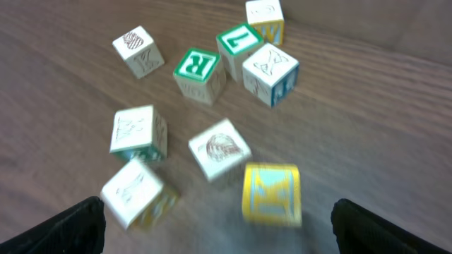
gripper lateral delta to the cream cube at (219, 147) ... left 0.3 cm
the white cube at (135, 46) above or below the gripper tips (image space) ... above
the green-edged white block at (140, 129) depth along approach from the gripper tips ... 6.6 cm
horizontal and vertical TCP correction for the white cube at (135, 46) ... left 7.6 cm / up 5.2 cm
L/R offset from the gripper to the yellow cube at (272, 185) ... right 2.5 cm
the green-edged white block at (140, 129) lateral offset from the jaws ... left 5.6 cm
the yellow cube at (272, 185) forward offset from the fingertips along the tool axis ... 2.5 cm
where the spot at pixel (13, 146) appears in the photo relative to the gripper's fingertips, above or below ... above
